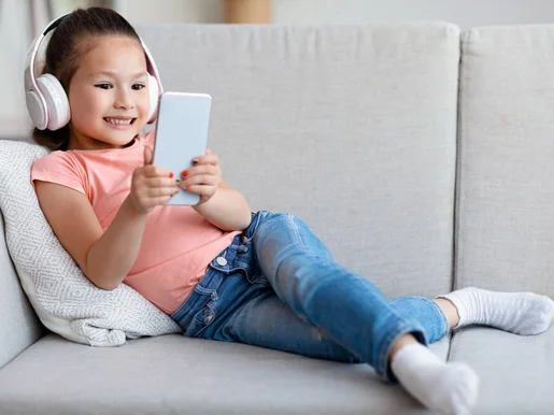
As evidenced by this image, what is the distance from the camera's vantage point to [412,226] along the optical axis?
175cm

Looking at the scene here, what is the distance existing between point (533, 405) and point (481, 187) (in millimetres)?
627

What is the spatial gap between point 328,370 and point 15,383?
475 mm

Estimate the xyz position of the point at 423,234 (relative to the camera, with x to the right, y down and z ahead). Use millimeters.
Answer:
(299, 56, 1746)

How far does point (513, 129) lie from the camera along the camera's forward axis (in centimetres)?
174

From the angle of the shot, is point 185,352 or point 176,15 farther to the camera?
point 176,15

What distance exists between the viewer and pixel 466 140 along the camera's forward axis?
1.77 m

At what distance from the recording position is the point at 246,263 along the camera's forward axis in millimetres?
1546

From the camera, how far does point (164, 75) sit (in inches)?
71.9

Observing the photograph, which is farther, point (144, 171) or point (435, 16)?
point (435, 16)

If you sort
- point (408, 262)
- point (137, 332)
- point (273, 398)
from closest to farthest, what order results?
point (273, 398) < point (137, 332) < point (408, 262)

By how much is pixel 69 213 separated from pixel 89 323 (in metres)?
0.19

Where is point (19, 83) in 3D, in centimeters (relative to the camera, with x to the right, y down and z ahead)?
(-73, -35, 242)

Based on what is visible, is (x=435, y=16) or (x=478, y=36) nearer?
(x=478, y=36)

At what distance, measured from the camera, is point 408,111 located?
1.77m

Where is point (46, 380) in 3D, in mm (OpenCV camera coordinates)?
(-349, 262, 1298)

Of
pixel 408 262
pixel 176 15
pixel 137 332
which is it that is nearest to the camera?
pixel 137 332

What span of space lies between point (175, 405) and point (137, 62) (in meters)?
0.67

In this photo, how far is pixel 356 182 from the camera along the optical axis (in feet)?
5.77

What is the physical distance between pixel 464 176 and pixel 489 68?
0.23 meters

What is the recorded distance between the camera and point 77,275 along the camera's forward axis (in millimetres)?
1471

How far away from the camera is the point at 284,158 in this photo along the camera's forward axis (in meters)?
1.78

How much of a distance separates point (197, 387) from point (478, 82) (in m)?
0.91
